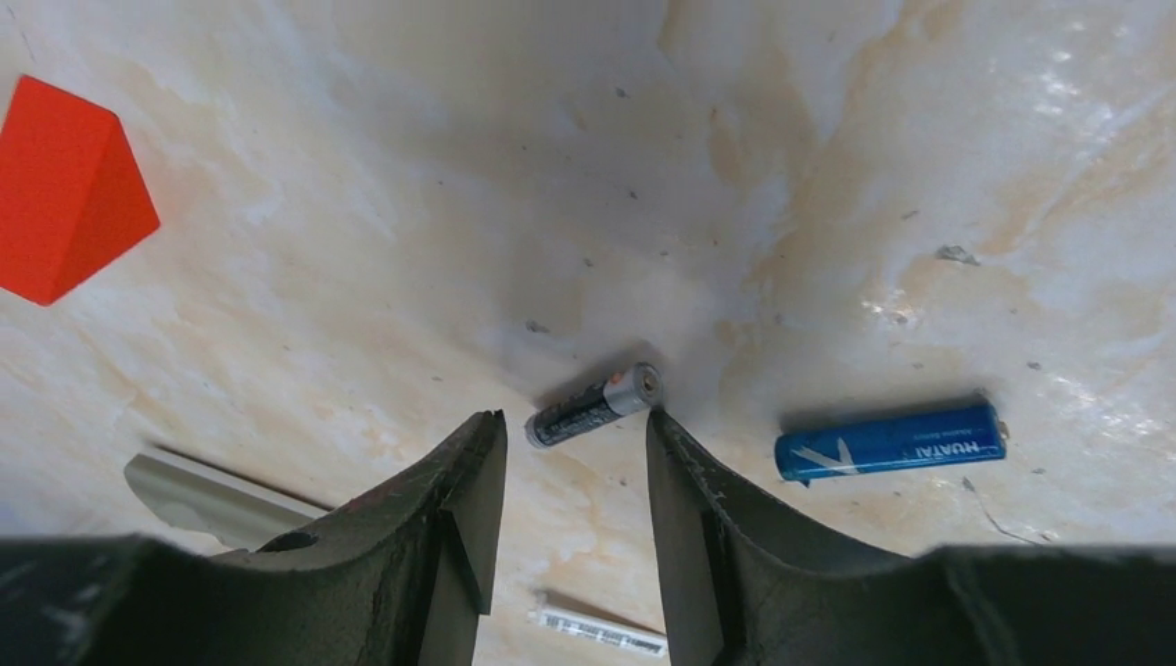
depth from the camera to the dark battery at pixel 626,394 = 13.3 cm
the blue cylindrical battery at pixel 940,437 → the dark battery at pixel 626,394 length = 6.2 cm
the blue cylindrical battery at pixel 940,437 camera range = 11.1 cm
